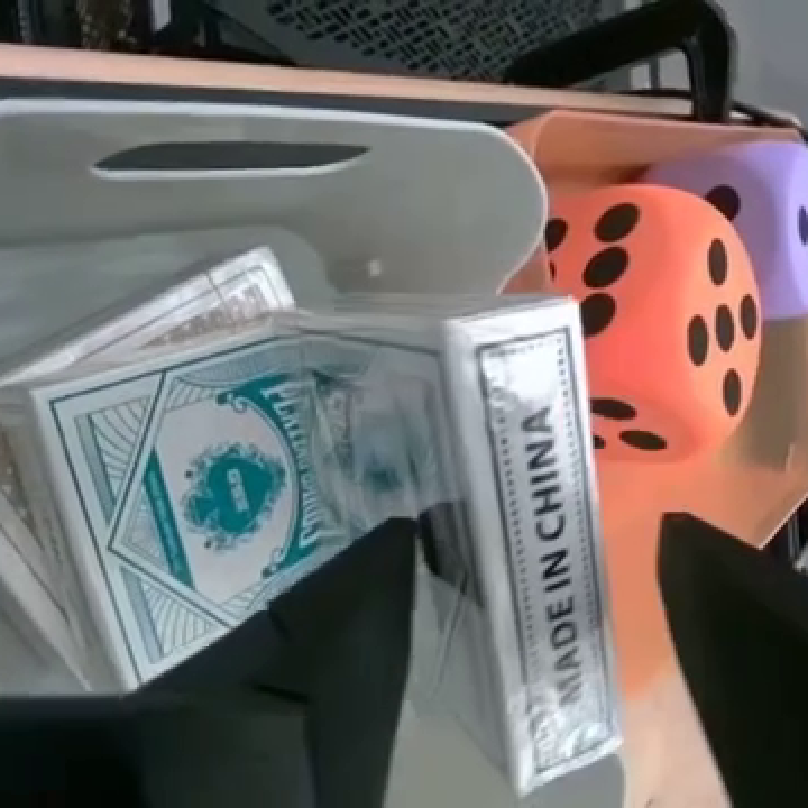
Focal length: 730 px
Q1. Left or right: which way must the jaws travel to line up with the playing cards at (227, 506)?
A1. left

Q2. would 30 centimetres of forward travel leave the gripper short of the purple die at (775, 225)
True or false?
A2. false

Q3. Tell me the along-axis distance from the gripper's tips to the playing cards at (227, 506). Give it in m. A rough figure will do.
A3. 0.04 metres

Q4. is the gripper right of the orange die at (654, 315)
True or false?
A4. false

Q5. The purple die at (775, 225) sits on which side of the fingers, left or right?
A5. right

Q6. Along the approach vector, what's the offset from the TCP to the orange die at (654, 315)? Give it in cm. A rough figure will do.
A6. 13 centimetres

